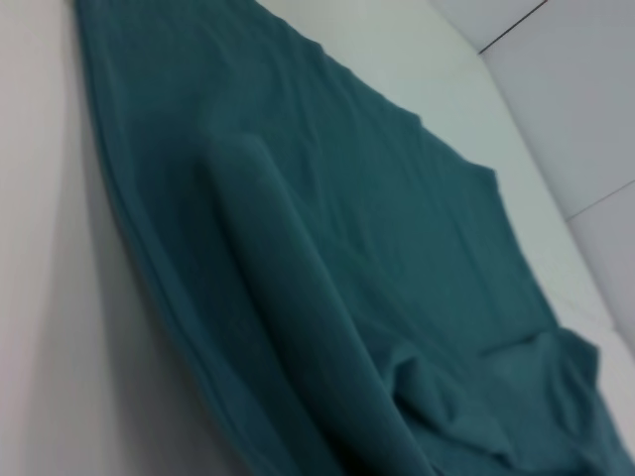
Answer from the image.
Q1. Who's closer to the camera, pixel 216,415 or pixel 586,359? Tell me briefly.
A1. Comparing how far pixel 216,415 and pixel 586,359 are from the camera, the nearer is pixel 216,415.

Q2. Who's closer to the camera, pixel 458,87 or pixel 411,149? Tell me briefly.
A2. Comparing how far pixel 458,87 and pixel 411,149 are from the camera, the nearer is pixel 411,149.

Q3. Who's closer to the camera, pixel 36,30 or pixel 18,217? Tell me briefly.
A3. Comparing how far pixel 36,30 and pixel 18,217 are from the camera, the nearer is pixel 18,217.

